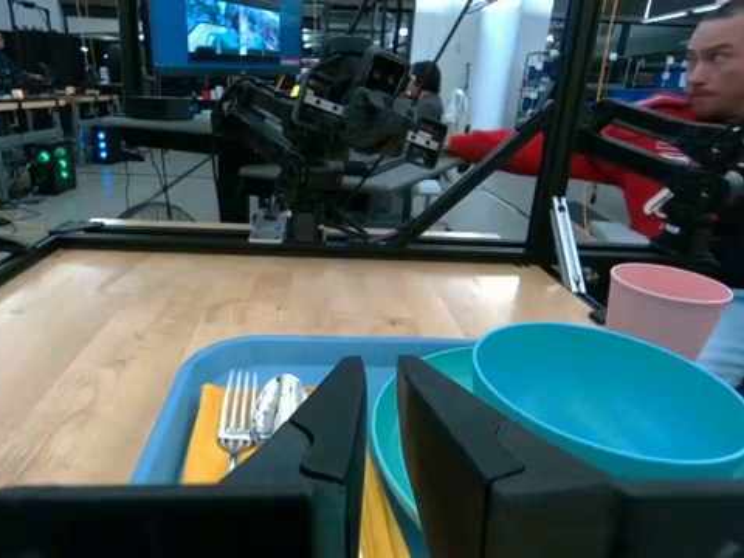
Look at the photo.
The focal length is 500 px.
To point directly at the yellow napkin located at (205, 467), which way does the arm need to shift in the wrist camera view, upward or downward?
a: up b: down
Answer:
b
Is the yellow napkin located at (205, 467) left or right of the robot hand?
a: right b: left
Answer:
b
What distance is the yellow napkin located at (205, 467) from the camera at?
a: 48.3 centimeters b: 23.0 centimeters c: 15.8 centimeters d: 33.3 centimeters
Answer:
d
